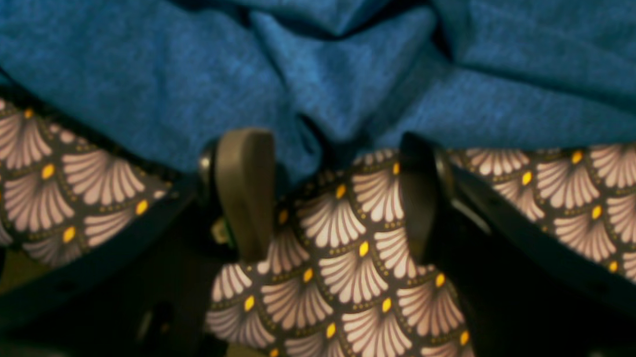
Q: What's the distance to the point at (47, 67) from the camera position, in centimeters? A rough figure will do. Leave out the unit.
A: 13
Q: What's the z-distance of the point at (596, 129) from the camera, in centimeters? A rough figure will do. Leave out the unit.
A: 14
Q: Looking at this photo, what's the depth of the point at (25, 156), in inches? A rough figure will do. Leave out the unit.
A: 5
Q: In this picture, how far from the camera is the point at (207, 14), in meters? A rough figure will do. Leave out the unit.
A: 0.14
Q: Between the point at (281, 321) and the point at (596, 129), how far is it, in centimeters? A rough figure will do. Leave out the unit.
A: 17
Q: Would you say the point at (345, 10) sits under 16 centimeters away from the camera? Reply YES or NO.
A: YES.
